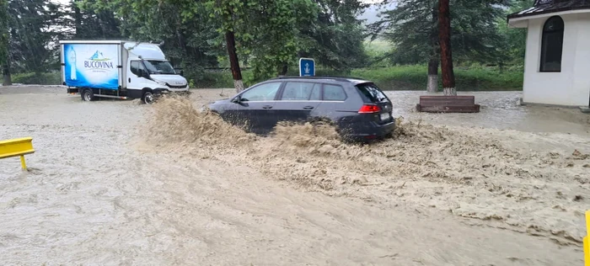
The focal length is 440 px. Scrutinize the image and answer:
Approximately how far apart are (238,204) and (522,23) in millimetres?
14264

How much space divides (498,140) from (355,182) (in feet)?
15.2

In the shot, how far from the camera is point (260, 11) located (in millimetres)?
15320

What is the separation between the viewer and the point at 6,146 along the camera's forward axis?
22.8 feet

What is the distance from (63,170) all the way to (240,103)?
12.0ft

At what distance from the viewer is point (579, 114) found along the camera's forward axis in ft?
42.8

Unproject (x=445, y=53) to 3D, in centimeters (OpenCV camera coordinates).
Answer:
(537, -284, 1565)

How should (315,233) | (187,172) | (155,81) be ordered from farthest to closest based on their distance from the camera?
(155,81), (187,172), (315,233)

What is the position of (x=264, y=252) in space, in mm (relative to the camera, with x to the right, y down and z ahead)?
(-288, 1123, 4102)

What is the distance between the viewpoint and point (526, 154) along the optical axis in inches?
315

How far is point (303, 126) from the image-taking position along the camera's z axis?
8555 mm

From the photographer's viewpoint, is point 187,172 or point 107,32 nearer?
point 187,172

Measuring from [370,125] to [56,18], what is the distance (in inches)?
1471

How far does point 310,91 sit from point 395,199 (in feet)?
12.3

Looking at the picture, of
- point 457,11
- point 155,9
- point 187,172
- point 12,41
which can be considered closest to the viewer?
point 187,172

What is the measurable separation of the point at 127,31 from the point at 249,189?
31.1 meters

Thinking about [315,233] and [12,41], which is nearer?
[315,233]

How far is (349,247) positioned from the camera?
4.21 m

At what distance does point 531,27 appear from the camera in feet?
49.2

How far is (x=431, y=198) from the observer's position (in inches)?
223

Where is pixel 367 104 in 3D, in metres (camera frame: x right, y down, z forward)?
(1.36, -0.53, 8.26)

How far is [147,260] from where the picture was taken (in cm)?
394

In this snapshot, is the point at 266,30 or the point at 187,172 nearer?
the point at 187,172
